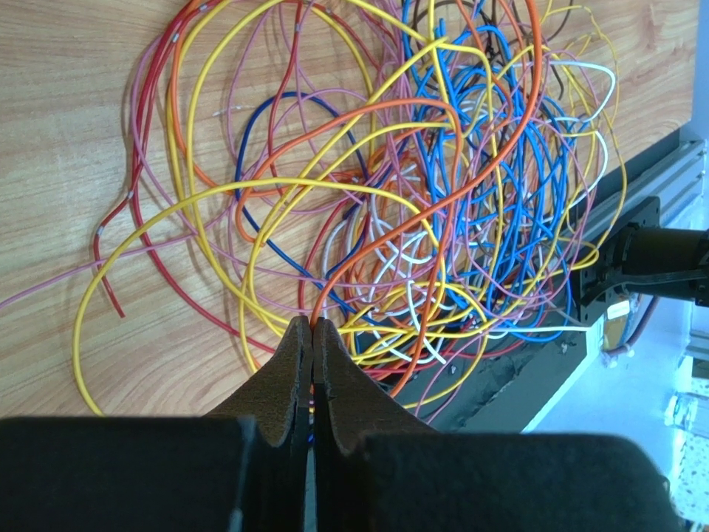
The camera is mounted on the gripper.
Pixel <402, 275> is at a depth of 0.225 meters.
From the viewpoint of this photo, pixel <600, 340> is 0.484 meters away.
The range from the camera to pixel <430, 171> is 0.238 meters.
The distance from the camera to pixel <378, 457> comes out to 0.032 meters.
The distance from the camera to pixel <407, 318> comes out to 0.254 meters.
